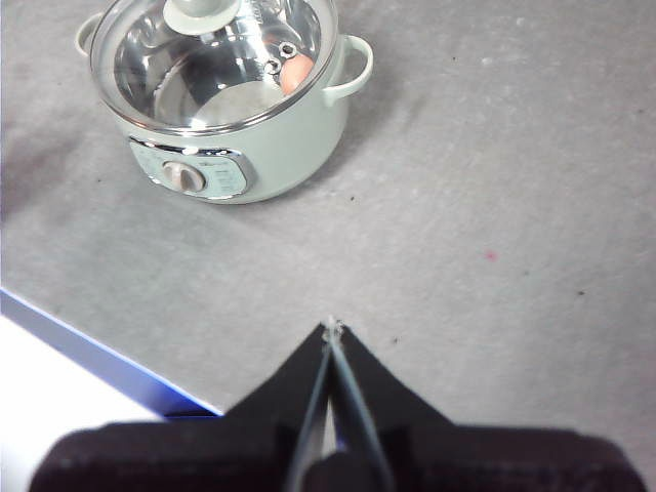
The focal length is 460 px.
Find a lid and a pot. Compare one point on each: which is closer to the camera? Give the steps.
Lid: pixel (220, 60), depth ≈ 53.3 cm
Pot: pixel (233, 144), depth ≈ 40.4 cm
Compare the depths: 40.4 < 53.3
Closer to the camera: pot
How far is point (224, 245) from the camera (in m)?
0.50
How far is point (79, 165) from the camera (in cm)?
55.2
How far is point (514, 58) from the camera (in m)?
0.57
